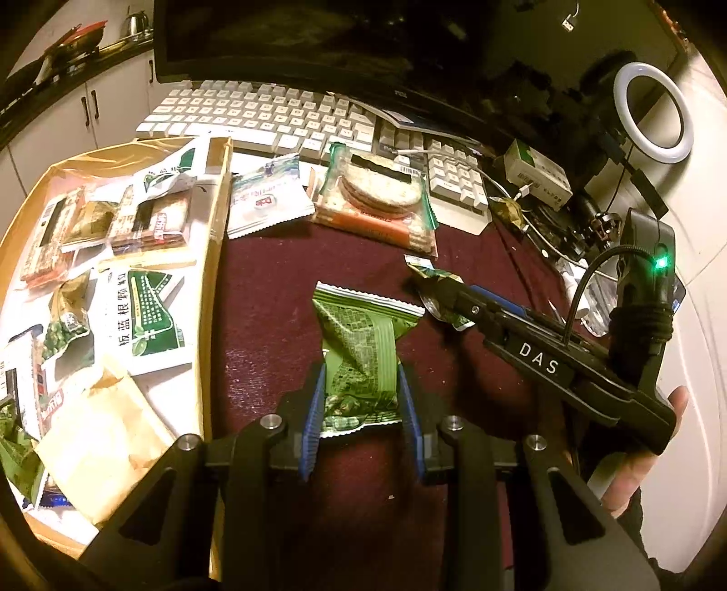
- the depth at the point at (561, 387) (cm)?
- 8.8 centimetres from the camera.
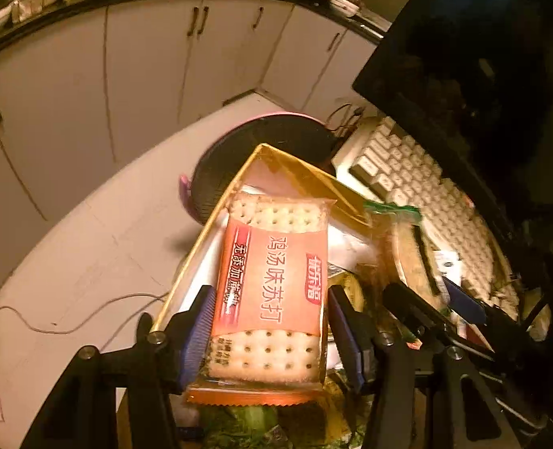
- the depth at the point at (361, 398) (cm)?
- 11.7 centimetres from the camera.
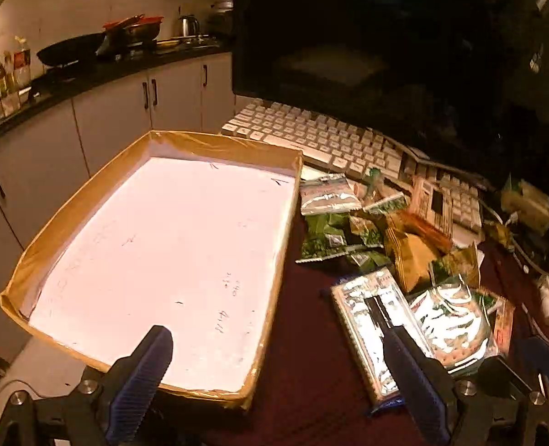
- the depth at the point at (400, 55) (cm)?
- 31.8 centimetres from the camera.
